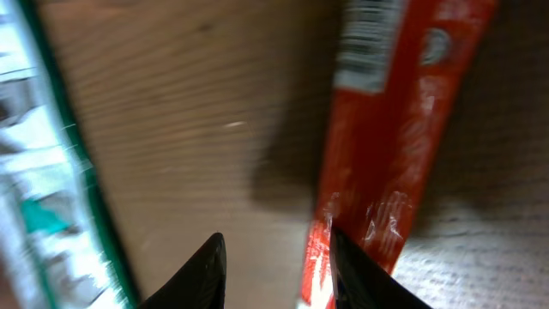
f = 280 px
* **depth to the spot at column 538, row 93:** 68 mm
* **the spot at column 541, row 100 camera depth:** 68 mm
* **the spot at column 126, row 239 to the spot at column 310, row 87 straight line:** 134 mm
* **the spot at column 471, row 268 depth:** 86 mm
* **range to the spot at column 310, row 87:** 89 mm
